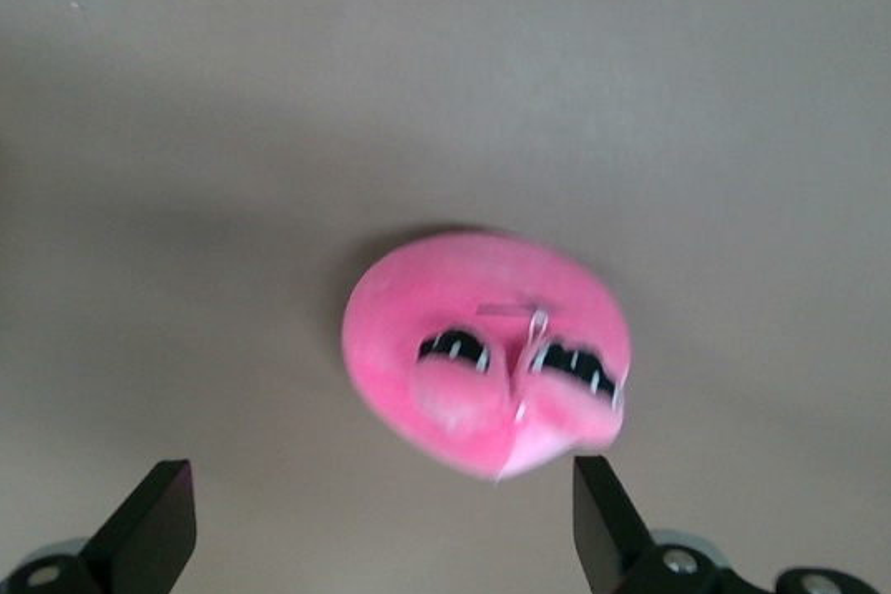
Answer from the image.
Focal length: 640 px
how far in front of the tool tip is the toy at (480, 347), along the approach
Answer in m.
0.145 m
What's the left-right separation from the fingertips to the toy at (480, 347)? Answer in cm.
right by 3.8 cm
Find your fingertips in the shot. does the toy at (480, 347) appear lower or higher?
higher
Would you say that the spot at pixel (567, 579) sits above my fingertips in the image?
no
